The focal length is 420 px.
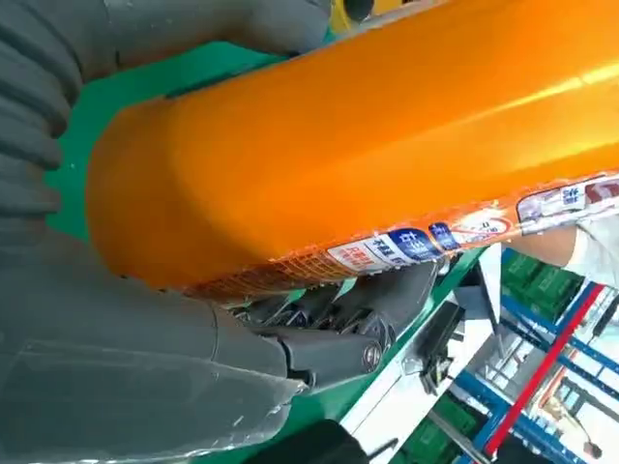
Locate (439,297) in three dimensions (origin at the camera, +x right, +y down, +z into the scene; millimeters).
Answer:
(247, 124, 774)

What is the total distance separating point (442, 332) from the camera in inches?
31.21

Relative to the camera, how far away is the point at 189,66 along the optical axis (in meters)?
0.27

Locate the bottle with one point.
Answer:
(418, 127)

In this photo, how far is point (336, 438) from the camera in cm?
63.1

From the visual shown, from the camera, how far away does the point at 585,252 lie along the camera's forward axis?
0.78 meters

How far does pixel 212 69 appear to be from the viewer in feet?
0.91

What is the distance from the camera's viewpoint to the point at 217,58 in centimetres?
27.5

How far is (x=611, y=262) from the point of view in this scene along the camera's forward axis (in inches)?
30.63

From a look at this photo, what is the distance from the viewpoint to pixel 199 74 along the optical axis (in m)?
0.27
